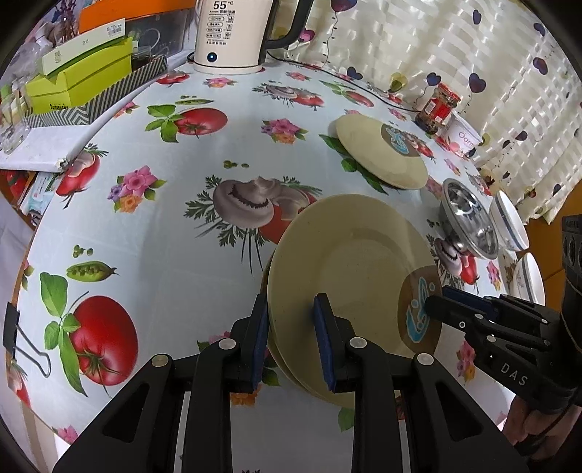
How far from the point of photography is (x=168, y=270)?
14.3 centimetres

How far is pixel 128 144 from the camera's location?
184 millimetres

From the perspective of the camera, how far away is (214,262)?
0.155 m

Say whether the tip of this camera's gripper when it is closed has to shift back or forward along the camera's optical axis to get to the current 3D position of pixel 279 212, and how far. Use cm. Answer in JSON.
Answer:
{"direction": "forward", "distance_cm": 5.8}

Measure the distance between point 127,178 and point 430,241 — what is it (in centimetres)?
33.0

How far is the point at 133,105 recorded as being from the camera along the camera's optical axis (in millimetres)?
216

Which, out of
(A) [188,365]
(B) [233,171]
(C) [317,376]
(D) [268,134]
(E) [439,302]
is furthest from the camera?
(D) [268,134]

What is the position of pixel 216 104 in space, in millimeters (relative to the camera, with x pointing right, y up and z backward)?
(-98, 190, -249)

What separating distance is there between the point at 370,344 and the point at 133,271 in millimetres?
158

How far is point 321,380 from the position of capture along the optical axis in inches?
4.12

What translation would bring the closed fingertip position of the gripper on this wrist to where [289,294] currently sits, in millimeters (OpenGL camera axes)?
(0, 8, 11)

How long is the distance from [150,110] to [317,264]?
29.4 centimetres

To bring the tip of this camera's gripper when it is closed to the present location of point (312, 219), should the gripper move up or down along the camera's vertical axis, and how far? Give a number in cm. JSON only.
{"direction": "up", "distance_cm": 5.0}

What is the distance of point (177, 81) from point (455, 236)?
0.478 metres

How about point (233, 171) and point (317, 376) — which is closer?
point (317, 376)

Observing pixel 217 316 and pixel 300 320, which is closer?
pixel 300 320

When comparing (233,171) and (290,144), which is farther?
(290,144)

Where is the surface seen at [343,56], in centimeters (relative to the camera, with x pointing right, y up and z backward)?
(13.6, 46.9, -39.8)

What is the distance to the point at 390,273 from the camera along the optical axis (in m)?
0.157

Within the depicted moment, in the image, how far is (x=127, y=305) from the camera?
0.123 metres

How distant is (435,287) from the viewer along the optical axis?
0.508 ft

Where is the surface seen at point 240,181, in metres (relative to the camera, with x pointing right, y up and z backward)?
(-0.044, 0.057, -0.194)

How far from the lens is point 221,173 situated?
19.3 centimetres

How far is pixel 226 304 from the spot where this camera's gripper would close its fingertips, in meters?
0.045

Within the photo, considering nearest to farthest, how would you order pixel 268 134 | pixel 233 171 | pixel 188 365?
1. pixel 188 365
2. pixel 233 171
3. pixel 268 134

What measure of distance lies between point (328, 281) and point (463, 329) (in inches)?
4.13

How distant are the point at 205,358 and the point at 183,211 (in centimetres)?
13.3
